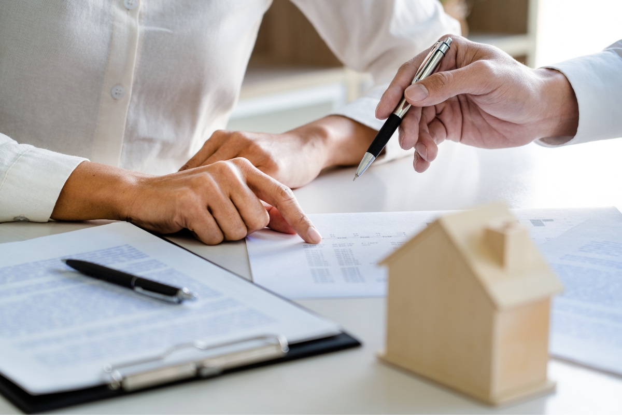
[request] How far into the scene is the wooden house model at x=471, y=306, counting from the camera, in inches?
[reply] Close to 20.6 inches.
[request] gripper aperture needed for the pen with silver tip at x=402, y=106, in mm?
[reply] My estimate is 9 millimetres.
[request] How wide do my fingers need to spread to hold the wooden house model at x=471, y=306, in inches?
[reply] I'd estimate 4.0 inches.
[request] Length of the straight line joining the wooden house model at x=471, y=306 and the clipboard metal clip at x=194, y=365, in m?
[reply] It's about 0.163 metres.
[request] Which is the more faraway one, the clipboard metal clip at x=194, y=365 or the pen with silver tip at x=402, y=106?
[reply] The pen with silver tip, by depth.
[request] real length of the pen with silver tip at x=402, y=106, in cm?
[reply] 15.8 centimetres or so.
